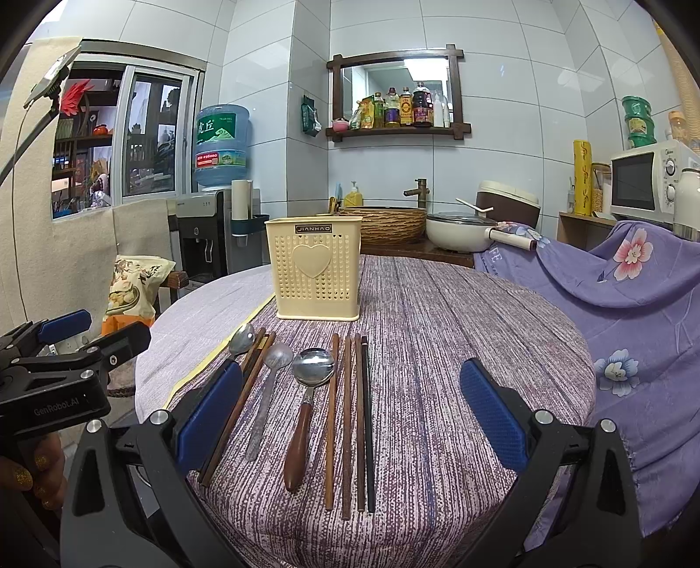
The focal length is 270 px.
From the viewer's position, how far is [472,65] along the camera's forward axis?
96.6cm

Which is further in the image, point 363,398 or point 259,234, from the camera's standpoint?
point 259,234

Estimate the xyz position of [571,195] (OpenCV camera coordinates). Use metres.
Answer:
(1.093, -0.426, 0.938)

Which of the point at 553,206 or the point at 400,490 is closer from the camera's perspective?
the point at 400,490

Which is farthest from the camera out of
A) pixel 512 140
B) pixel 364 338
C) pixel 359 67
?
pixel 359 67

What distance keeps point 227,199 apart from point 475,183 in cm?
116.0

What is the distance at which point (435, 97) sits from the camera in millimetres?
1052

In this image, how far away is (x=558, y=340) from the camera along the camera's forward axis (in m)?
0.31

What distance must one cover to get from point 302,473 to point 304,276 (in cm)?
28.7

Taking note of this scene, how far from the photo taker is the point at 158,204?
3.261ft

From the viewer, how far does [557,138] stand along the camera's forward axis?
3.007 feet

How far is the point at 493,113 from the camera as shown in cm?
102.4

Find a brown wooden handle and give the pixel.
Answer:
[306,406]

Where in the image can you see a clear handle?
(267,393)

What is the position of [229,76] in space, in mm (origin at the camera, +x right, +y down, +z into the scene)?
(-678, -1164, 1076)

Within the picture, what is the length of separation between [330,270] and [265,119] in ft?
3.57

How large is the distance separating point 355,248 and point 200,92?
4.671 feet

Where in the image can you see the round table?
(459,332)

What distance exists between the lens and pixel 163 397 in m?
0.22

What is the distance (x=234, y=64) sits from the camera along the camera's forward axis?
1042 millimetres
